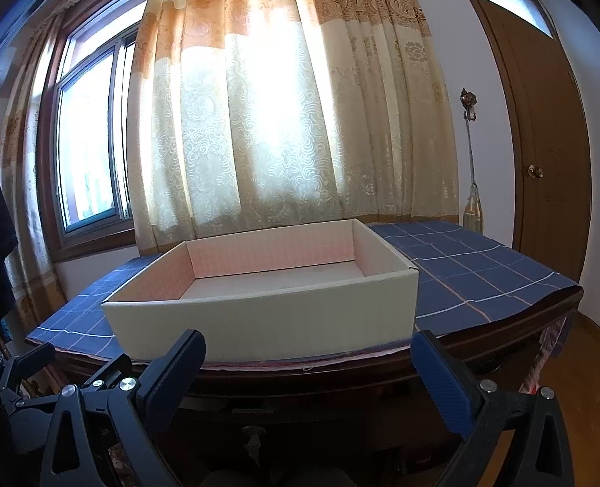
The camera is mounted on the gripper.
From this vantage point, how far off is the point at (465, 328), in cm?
It's roughly 22.5 centimeters from the lens.
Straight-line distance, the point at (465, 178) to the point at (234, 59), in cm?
About 86.0 centimeters, straight-line.
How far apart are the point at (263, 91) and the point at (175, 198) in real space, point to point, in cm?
My estimate is 43.3 centimeters.
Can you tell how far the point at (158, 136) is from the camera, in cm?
It's about 65.7 centimeters away.
